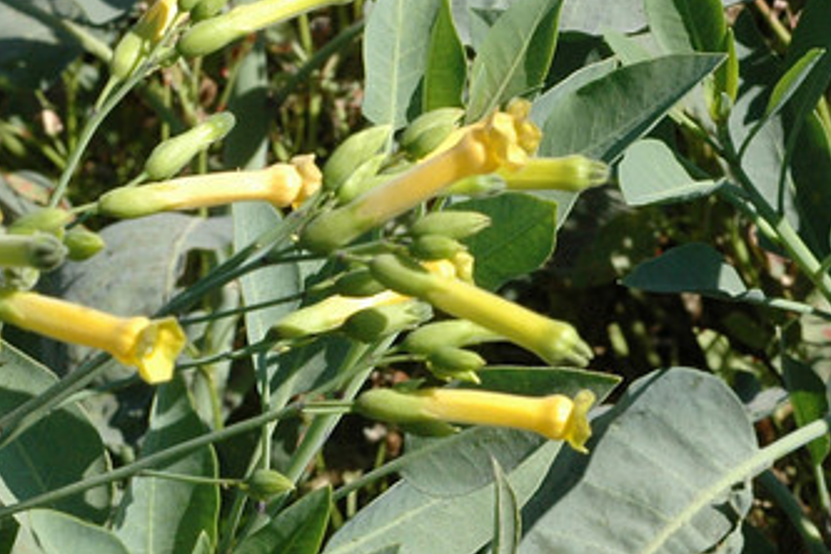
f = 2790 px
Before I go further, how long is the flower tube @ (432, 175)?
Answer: 3.7 centimeters
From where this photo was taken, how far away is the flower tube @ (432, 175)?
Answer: 40.2 centimeters
